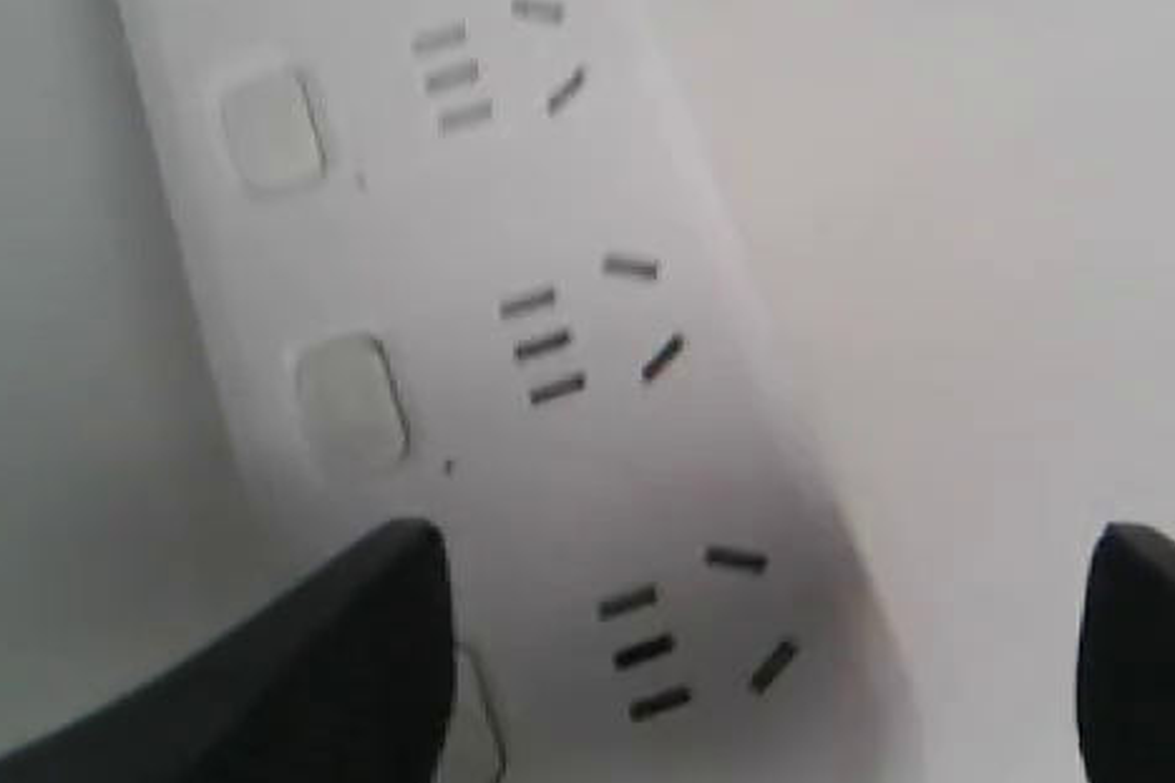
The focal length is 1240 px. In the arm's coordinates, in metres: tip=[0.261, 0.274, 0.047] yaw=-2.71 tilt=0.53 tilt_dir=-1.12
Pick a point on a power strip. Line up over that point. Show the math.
Power strip: pixel (481, 318)
Spot straight below the gripper: (759, 654)
Error right in the picture ≈ -0.037 m
Error up in the picture ≈ 0.041 m
Picture right, in the arm's axes = (cos(yaw), sin(yaw)) = (cos(-2.71), sin(-2.71)) = (-0.908, -0.418)
Picture up, in the arm's axes = (-sin(yaw), cos(yaw)) = (0.418, -0.908)
Move = error right × picture right + error up × picture up = -0.037 × (-0.908, -0.418) + 0.041 × (0.418, -0.908) = (0.051, -0.022) m
New position = tip + move = (0.261, 0.274) + (0.051, -0.022) = (0.312, 0.252) m
Length of the move = √(0.051² + (-0.022)²) = 0.056 m
Lined up before moving (within 0.02 m)? 0.056 ≥ 0.02, so no
